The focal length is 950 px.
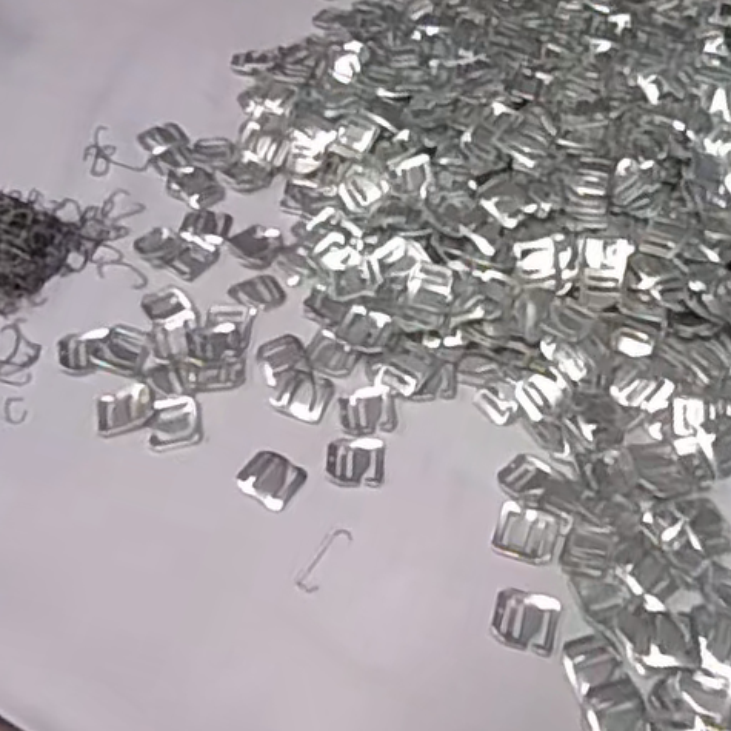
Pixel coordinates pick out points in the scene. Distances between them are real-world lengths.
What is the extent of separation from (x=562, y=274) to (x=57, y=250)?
35.1cm

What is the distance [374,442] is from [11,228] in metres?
0.295

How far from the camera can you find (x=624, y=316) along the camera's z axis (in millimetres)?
619

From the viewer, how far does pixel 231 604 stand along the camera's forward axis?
53.9cm

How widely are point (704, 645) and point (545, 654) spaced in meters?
0.084

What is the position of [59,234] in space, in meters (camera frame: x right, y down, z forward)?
(-0.214, -0.093, 0.687)

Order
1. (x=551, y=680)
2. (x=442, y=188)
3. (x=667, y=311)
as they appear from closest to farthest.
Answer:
(x=551, y=680) → (x=667, y=311) → (x=442, y=188)

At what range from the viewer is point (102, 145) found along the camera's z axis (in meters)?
0.764

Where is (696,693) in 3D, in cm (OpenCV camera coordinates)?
(16.9, 16.6, 49.3)

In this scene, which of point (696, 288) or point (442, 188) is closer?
point (696, 288)

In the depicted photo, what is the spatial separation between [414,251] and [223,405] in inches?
6.62

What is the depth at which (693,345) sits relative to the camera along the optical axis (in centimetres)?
62.0

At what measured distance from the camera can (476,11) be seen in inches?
32.85

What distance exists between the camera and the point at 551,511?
1.836 feet

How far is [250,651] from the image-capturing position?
0.526 metres

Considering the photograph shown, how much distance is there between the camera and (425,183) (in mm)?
691

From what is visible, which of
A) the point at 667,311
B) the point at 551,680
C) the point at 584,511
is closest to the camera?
the point at 551,680

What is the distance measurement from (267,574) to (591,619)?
17.9 centimetres

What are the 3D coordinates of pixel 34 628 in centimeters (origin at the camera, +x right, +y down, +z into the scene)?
(-17.2, 13.6, 53.6)

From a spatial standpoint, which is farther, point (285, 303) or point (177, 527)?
point (285, 303)

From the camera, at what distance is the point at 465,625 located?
525 mm

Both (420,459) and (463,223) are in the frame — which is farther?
(463,223)

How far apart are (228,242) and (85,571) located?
0.831 feet
